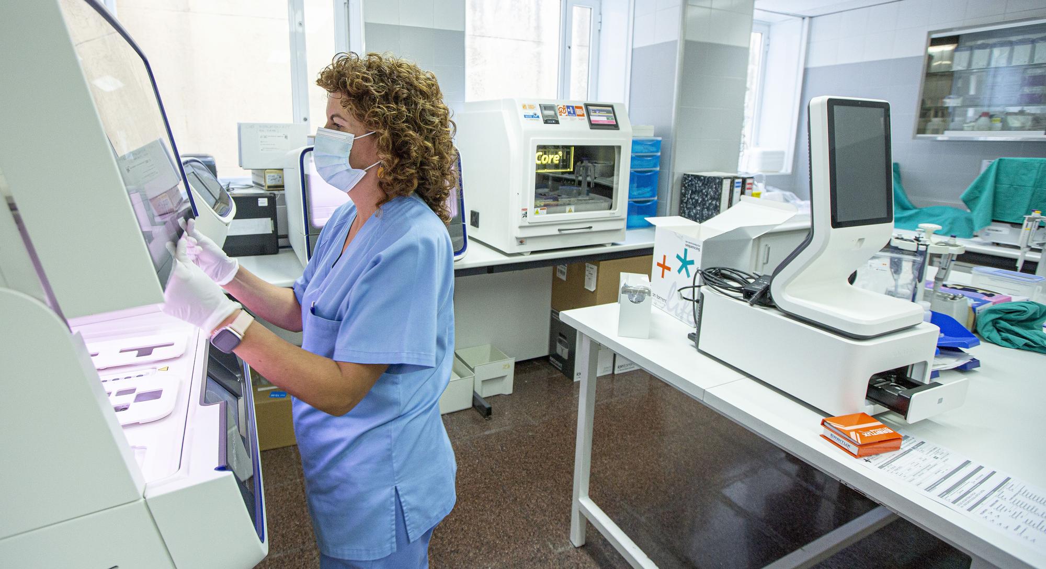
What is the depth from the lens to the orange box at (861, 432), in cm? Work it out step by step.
Edge pixels: (821, 421), (901, 444)
Actual span across the line of sight ≈ 16.7 cm
Span in pixels = √((901 - 821)² + (444 - 421)²) = 83 px
Focal length ≈ 560 px
Distance from the camera = focal length × actual span / span in pixels = 560 × 16.7 / 83 = 112.7 cm
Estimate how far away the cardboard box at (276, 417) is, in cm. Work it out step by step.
Edge pixels: (258, 374), (266, 450)
Actual span across the line of sight ≈ 33.4 cm
Span in pixels = √((266 - 258)² + (450 - 374)²) = 76 px
Distance from the camera = focal length × actual span / span in pixels = 560 × 33.4 / 76 = 246.1 cm
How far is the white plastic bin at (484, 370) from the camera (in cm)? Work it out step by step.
Edge pixels: (458, 358), (514, 358)
Actual span across the line of sight ≈ 29.9 cm
Span in pixels = 514 - 458 = 56 px
Distance from the camera = focal length × actual span / span in pixels = 560 × 29.9 / 56 = 299.0 cm
